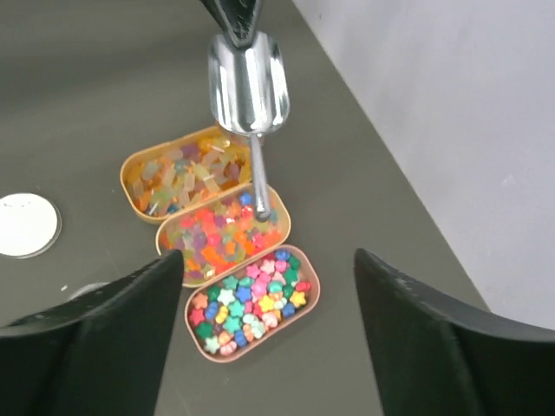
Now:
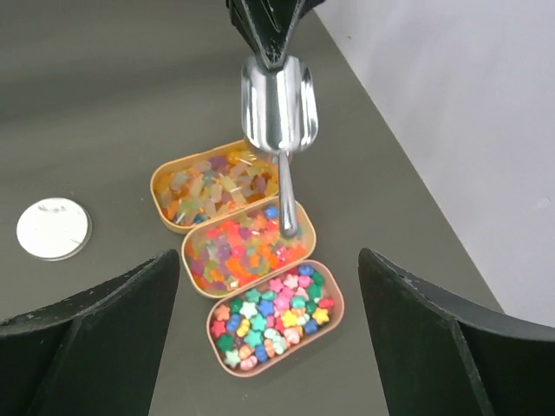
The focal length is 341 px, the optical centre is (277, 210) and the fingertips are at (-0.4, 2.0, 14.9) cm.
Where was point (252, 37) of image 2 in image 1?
[219, 14]
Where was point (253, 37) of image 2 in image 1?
[220, 14]
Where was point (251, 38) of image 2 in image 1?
[217, 15]
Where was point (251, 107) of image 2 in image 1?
[221, 87]
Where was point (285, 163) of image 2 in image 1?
[256, 145]
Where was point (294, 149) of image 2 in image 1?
[266, 130]
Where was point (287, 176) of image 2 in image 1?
[259, 159]
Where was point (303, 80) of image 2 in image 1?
[273, 56]
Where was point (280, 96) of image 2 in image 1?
[250, 75]
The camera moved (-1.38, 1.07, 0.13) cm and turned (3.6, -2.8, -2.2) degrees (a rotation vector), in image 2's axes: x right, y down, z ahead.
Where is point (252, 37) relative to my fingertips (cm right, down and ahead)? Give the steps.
In image 1: (219, 14)
Lens distortion: small
Corrected for the turn = (219, 14) rotated by (-3.6, 2.8, 2.2) degrees = (244, 41)
Disparity in x = 244 − 252 = -8 px, too small to triangulate
Depth ≈ 29.3 cm
Right of the camera = (x − centre x) × depth ÷ focal length = (252 − 277) × 29.3 ÷ 341 = -2.1 cm
Down from the camera = (y − centre y) × depth ÷ focal length = (37 − 210) × 29.3 ÷ 341 = -14.9 cm
Offset = (right, down, depth) − fingertips = (-2.1, -14.9, 29.3) − (-0.4, 2.0, 14.9) = (-1.7, -16.9, 14.4) cm
Would closing now pinch that exact spot? no
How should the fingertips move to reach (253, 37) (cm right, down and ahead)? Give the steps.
In image 1: (220, 14)
Lens distortion: small
Corrected for the turn = (220, 14) rotated by (-3.6, 2.8, 2.2) degrees = (245, 41)
Disparity in x = 245 − 253 = -8 px, too small to triangulate
Depth ≈ 29.1 cm
Right of the camera = (x − centre x) × depth ÷ focal length = (253 − 277) × 29.1 ÷ 341 = -2.0 cm
Down from the camera = (y − centre y) × depth ÷ focal length = (37 − 210) × 29.1 ÷ 341 = -14.8 cm
Offset = (right, down, depth) − fingertips = (-2.0, -14.8, 29.1) − (-0.4, 2.0, 14.9) = (-1.6, -16.8, 14.2) cm
Would closing now pinch that exact spot? no
